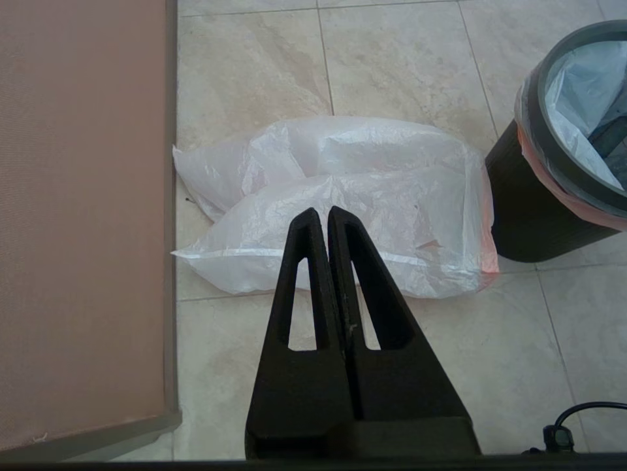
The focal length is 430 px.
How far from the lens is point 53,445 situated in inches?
13.85

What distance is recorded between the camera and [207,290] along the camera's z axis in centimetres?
68.5

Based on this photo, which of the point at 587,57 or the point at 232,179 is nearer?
the point at 587,57

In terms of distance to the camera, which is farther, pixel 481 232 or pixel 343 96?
pixel 343 96

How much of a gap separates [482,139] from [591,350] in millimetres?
420

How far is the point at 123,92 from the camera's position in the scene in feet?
1.922

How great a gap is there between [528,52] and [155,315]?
3.078 ft

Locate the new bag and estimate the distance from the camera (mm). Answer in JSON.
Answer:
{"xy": [351, 195], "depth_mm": 639}

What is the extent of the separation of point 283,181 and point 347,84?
0.335 metres

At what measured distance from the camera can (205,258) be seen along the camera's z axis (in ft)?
1.956

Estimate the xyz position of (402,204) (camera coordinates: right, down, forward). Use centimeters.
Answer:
(12.6, -4.5, 63.4)

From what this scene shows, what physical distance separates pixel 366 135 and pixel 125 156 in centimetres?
37.1

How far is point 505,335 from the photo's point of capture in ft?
2.338

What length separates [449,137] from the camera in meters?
0.697

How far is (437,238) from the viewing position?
2.013ft

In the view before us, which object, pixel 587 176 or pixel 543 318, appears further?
pixel 543 318

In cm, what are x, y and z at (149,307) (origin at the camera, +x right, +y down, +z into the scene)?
(-22.5, 9.7, 56.9)

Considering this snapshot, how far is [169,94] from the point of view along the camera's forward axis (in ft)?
2.580
